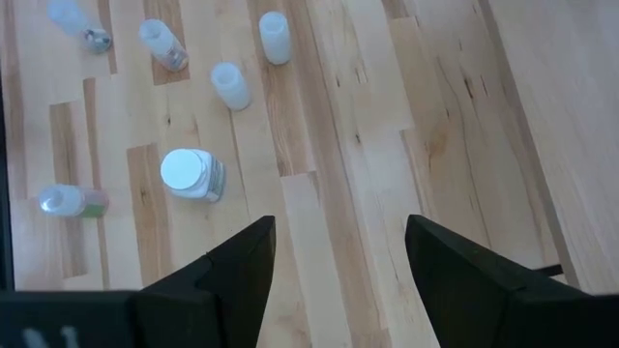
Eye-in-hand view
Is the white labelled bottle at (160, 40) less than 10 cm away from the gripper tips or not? No.
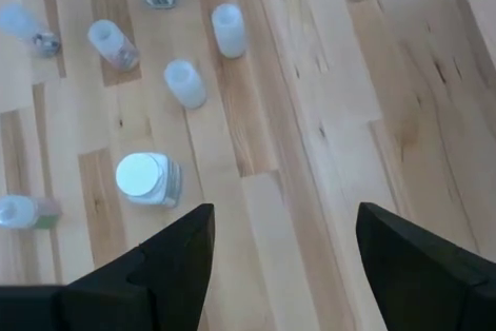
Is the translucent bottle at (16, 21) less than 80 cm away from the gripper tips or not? Yes.
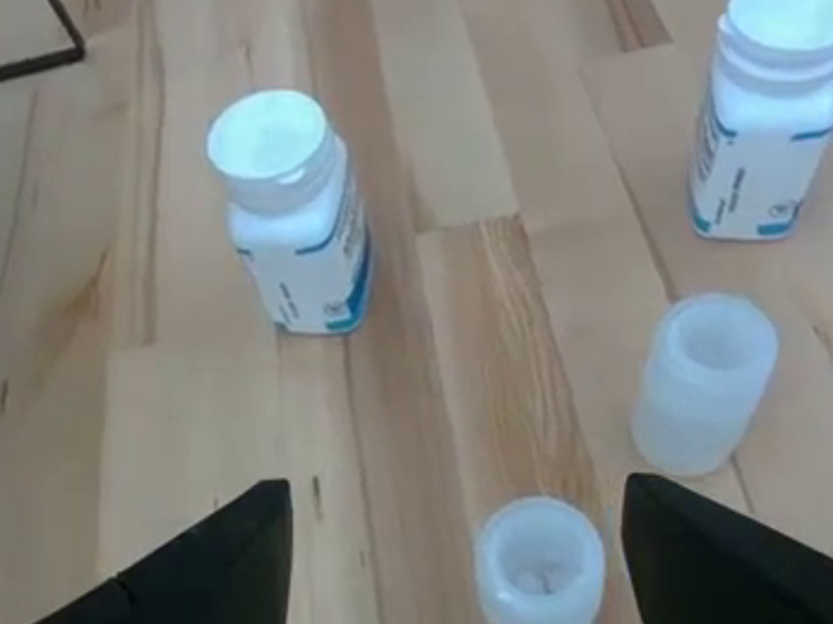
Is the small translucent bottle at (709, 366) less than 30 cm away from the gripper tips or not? Yes.
